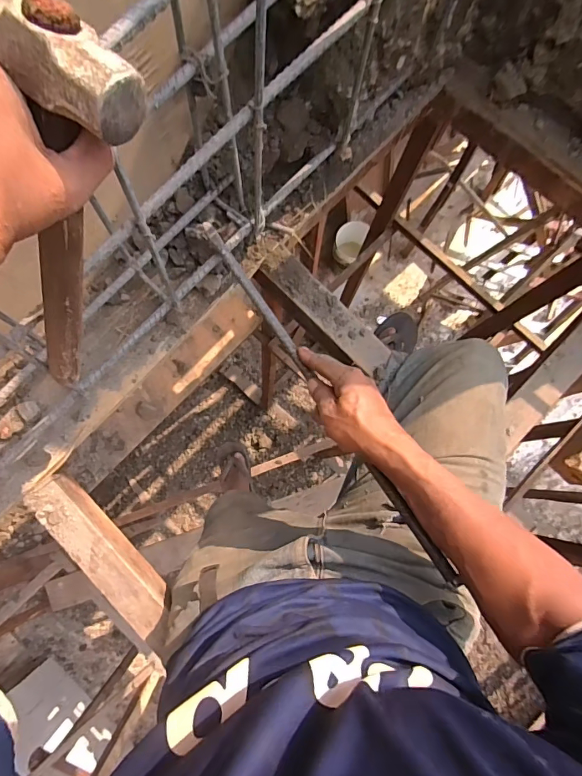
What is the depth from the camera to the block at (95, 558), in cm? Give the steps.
Edges: (27, 489), (160, 645)
True size across the line of sight ~ 29.8 cm
Apparent size = sqrt((160 - 27)**2 + (645 - 489)**2) = 205 px
Focal length ~ 440 px
Depth = focal length * true size / apparent size = 440 * 29.8 / 205 = 64.0 cm
